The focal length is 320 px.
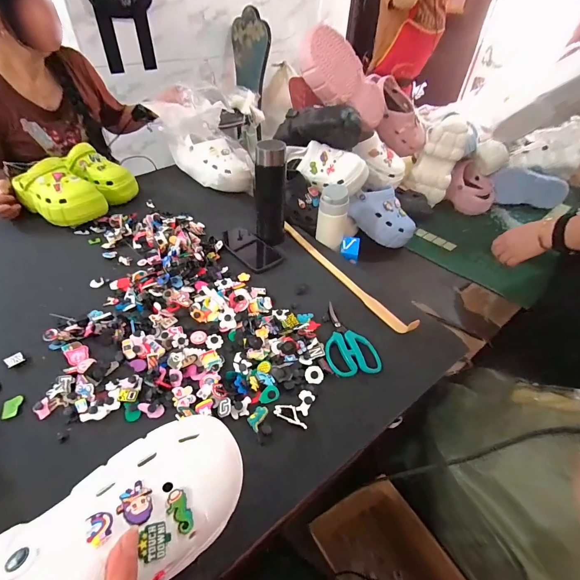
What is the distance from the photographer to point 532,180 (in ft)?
3.725

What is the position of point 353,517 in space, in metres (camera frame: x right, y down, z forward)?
(0.183, 0.661, 0.925)

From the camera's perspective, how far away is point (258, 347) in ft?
1.643

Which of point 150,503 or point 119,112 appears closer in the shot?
point 150,503

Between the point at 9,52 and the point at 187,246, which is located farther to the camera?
the point at 9,52

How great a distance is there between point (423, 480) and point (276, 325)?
55.3 cm

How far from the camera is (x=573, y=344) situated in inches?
32.53

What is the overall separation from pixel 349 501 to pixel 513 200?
1.177 m

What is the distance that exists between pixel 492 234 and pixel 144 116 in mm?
1276

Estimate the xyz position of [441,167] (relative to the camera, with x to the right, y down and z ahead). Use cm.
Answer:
(44.5, -36.1, 99.6)

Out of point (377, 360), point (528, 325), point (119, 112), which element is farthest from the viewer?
point (119, 112)

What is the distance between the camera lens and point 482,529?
0.615 metres

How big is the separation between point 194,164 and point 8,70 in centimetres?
55.1

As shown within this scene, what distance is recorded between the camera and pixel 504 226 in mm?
1073

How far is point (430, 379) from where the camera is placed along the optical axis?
0.511 metres

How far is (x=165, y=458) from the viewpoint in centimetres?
28.4

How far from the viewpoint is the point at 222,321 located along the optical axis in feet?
1.759

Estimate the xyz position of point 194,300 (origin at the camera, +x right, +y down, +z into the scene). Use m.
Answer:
(-0.174, 0.020, 0.581)

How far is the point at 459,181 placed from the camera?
1101mm

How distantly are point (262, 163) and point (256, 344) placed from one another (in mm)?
358

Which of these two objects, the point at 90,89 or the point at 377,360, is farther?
the point at 90,89

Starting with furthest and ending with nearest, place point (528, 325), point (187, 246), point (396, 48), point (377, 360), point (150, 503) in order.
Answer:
point (396, 48) → point (528, 325) → point (187, 246) → point (377, 360) → point (150, 503)

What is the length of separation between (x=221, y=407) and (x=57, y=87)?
1096 millimetres
